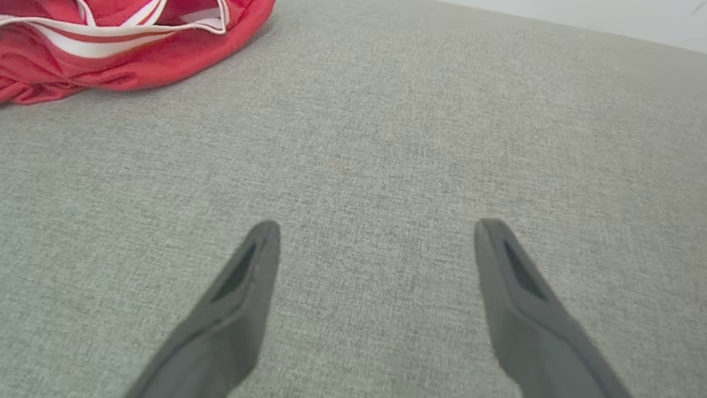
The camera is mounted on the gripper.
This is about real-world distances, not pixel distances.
For the log: distance between pixel (184, 274) and pixel (411, 176)? A rough figure will do.
4 inches.

Measure pixel (64, 231) to pixel (249, 341), straight line. A rough figure will do.
6 inches.

Between pixel (358, 120) and pixel (604, 313), how far is it? A rough figure will do.
6 inches.

Camera distance of pixel (604, 313)? A rough figure will do.
7 inches.

camera to pixel (249, 341) distance pls
A rough figure will do.
3 inches.

